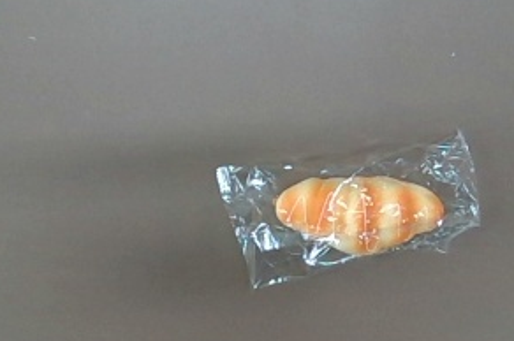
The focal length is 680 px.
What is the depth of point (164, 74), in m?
0.545
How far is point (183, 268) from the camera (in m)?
0.580
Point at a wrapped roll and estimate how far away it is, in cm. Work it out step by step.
Pixel: (354, 211)
Endpoints: (277, 216), (444, 216)
Apparent span = 444 − 277 = 167 px
Physical span ≈ 13.3 cm
Distance from the camera = focal length × physical span ÷ apparent span = 680 × 13.3 ÷ 167 = 54.2 cm
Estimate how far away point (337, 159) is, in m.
0.556
